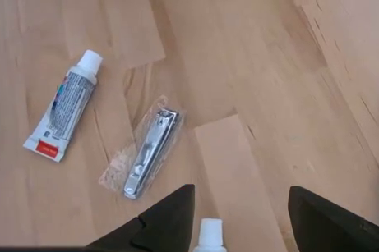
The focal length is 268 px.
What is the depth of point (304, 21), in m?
0.257
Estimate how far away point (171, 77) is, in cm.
24.8
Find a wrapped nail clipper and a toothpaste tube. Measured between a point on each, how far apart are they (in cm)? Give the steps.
Wrapped nail clipper: pixel (146, 149), depth ≈ 21.9 cm
Toothpaste tube: pixel (63, 107), depth ≈ 22.9 cm
Difference across the image ≈ 8.3 cm
Depth difference = 22.9 − 21.9 = 1.0 cm
Straight-line distance = √(difference across the image² + depth difference²) = √(8.3² + 1.0²) = 8.4 cm
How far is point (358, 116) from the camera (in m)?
0.224
